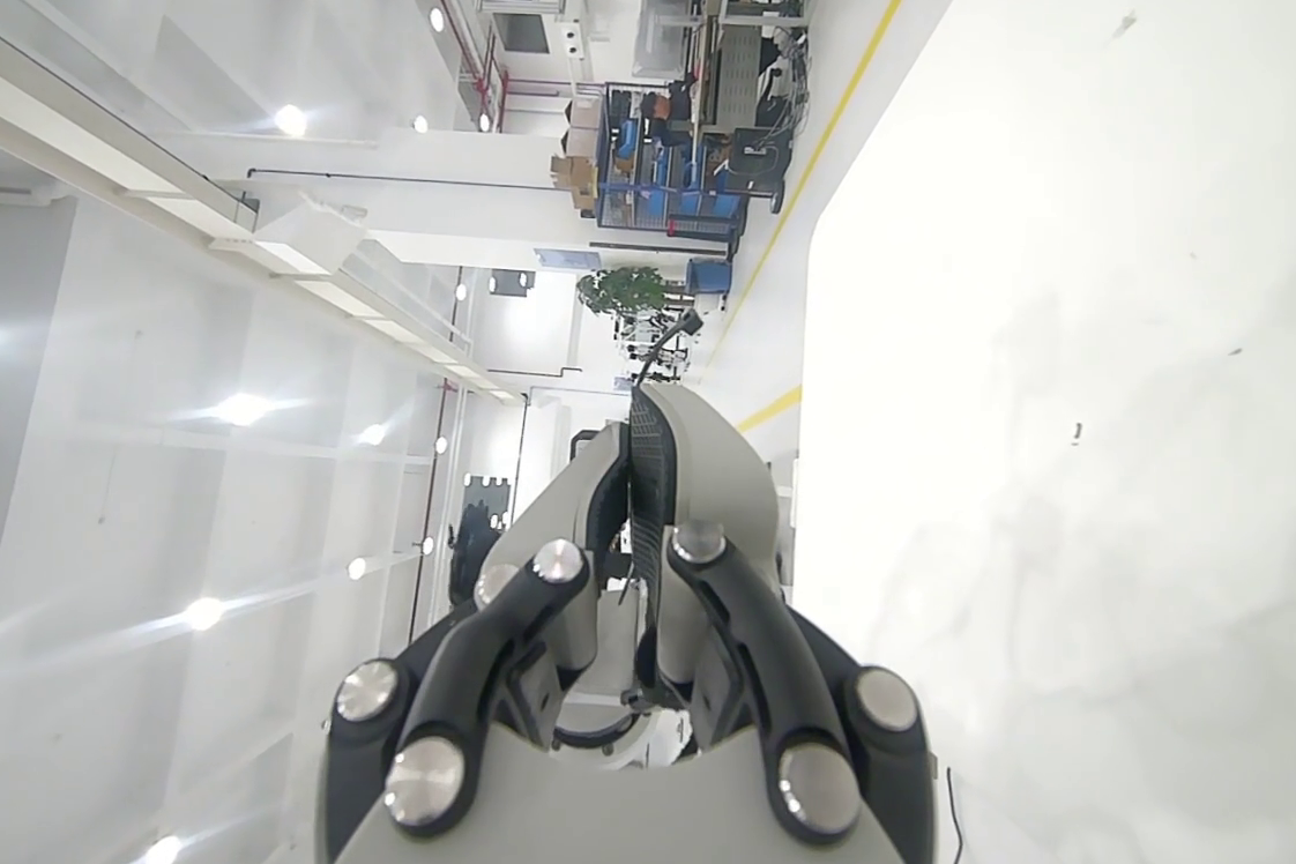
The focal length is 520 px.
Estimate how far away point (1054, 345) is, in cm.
28.5
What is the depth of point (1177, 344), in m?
0.22
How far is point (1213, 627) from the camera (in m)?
0.19
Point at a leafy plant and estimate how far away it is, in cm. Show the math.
Location: (625, 290)
Edges: (578, 292), (665, 292)
Size in pixels = 665 - 578 = 87 px
Actual size ≈ 102.0 cm
Depth = focal length * actual size / size in pixels = 520 * 102.0 / 87 = 609.7 cm
